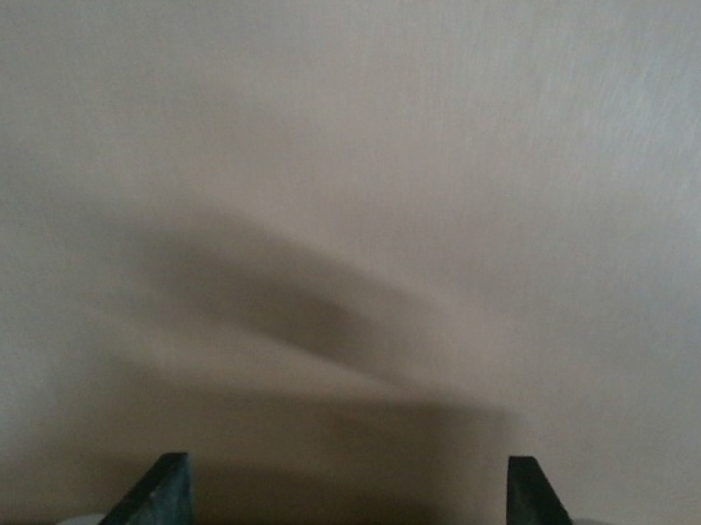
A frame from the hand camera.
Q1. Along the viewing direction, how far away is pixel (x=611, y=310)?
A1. About 7.6 inches from the camera.

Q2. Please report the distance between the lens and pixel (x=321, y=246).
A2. The depth is 7.2 inches.

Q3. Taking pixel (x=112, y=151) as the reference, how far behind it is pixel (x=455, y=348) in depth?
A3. 1.1 inches behind.

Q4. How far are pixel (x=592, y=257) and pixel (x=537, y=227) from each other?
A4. approx 1.0 inches

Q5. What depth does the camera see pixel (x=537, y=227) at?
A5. Somewhere near 7.1 inches.

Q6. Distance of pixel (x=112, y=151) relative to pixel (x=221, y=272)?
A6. About 2.0 inches apart.

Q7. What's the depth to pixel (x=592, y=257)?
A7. Roughly 7.3 inches.

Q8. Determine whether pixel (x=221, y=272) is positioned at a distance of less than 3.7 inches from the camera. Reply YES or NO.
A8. NO.

